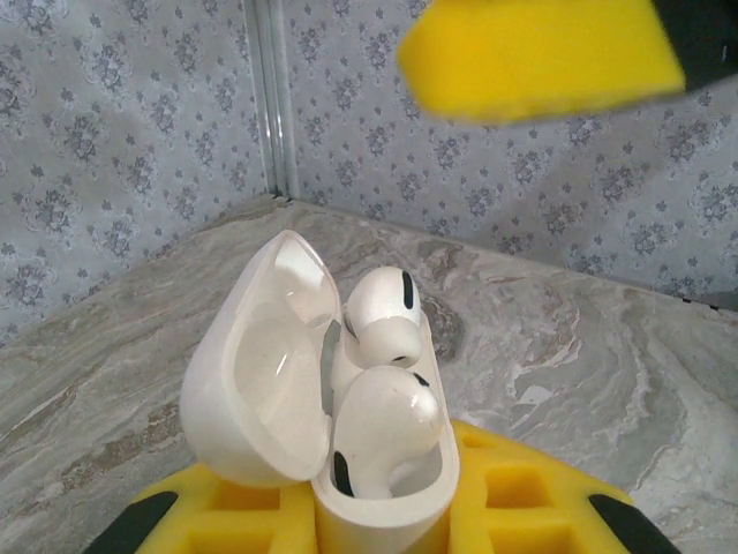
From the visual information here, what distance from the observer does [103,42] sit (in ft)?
1.639

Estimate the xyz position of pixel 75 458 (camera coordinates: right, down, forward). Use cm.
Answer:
(-24.0, 14.5, 35.9)

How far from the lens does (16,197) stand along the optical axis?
0.463 metres

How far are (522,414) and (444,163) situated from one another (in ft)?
1.330

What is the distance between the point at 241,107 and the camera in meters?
0.713

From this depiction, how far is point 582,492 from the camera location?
6.1 cm

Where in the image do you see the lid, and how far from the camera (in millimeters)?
(260, 369), 63 millimeters

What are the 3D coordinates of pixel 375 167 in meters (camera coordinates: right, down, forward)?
(0.001, -0.179, 0.738)

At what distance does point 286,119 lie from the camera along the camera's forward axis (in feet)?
2.499

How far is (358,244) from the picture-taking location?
2.089 ft

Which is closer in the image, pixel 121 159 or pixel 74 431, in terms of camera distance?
pixel 74 431

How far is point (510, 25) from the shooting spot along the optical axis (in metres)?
0.091

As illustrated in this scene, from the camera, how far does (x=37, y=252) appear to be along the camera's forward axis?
49.4cm

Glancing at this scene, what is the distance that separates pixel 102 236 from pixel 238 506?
0.593 m

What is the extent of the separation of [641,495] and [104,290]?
587mm

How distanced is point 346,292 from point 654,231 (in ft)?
1.345

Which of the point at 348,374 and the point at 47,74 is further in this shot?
the point at 47,74
